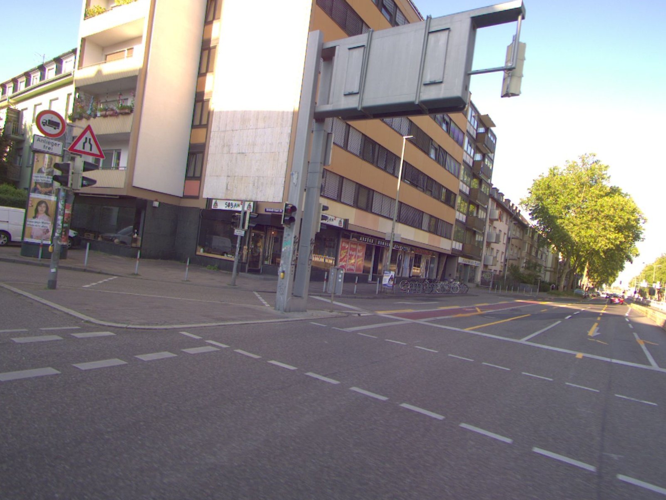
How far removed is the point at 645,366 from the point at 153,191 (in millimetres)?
21877

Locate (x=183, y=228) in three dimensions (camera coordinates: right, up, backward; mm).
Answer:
(-8301, 1139, -23378)

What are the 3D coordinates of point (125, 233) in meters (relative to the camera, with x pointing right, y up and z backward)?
(-12.66, 0.96, -25.96)

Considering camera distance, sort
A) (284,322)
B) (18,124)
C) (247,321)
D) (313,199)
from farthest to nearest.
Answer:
(18,124), (313,199), (284,322), (247,321)

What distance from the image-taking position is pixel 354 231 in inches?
958

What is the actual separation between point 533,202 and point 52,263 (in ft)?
212

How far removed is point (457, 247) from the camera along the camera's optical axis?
4058cm

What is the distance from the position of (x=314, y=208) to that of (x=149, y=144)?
46.6ft

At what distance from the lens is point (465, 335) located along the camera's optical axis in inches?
423

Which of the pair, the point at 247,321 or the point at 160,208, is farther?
the point at 160,208

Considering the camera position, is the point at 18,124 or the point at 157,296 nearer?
the point at 157,296

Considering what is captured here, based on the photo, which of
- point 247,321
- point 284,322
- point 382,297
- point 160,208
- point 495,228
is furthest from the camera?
point 495,228

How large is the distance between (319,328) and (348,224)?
575 inches

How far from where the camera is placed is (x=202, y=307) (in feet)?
34.2

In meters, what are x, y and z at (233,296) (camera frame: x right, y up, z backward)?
(-3.32, -1.52, -13.99)

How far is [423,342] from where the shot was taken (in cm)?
892

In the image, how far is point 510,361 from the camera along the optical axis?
7999 mm

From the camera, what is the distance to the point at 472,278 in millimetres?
48941

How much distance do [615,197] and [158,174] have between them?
208 ft

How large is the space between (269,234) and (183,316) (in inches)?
545

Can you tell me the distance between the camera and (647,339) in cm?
1513

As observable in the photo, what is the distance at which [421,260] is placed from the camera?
3531cm

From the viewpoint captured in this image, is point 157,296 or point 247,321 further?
point 157,296
